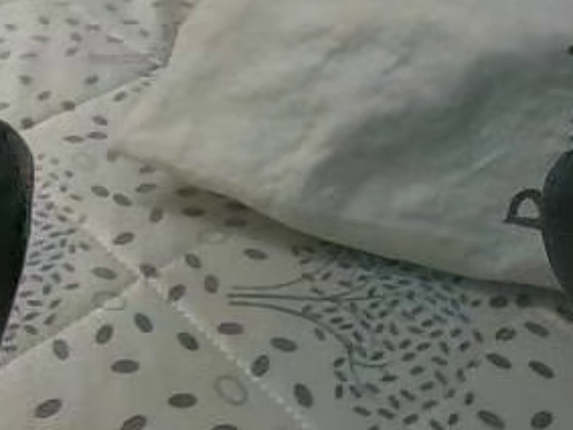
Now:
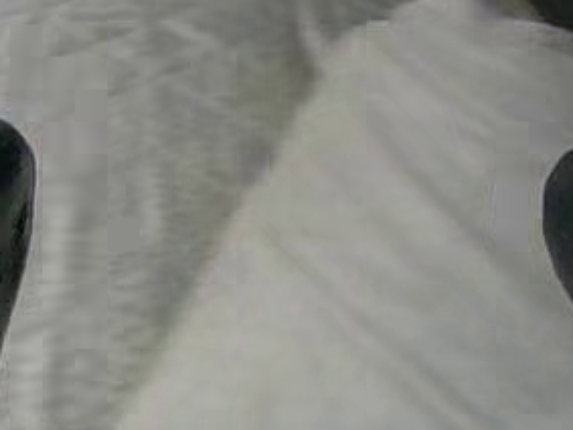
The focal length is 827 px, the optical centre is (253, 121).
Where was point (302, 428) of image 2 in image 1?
out of view
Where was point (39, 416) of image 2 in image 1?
[157, 19]
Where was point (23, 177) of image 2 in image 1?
on the gripper
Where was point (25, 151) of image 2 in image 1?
on the gripper
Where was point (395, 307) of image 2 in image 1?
out of view
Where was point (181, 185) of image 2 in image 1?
out of view
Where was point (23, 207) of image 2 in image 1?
on the gripper
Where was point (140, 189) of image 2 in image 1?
out of view
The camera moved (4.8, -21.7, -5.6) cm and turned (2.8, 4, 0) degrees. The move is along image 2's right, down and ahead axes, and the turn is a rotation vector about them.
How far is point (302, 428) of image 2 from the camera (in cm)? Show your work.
Match in image 1: out of view, so can't triangulate
Depth ≈ 37.7 cm
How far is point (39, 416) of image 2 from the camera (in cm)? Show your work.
Match in image 1: (157, 19)
Lens distortion: small
Without the rotation = (157, 19) rotated by (-2.8, -4, 0) degrees = (99, 59)
Disparity in y = 59 − 416 = -357 px
Pixels from centre = 59 − 121 = -62 px
Depth = (focal length × move down − pixels from centre × move ahead) ÷ disparity = (827 × (-21.7) − (-62) × (-5.6)) ÷ (-357) = (-17945.9 − 347.2) ÷ (-357) = -18293.1 ÷ (-357) = 51.2 cm
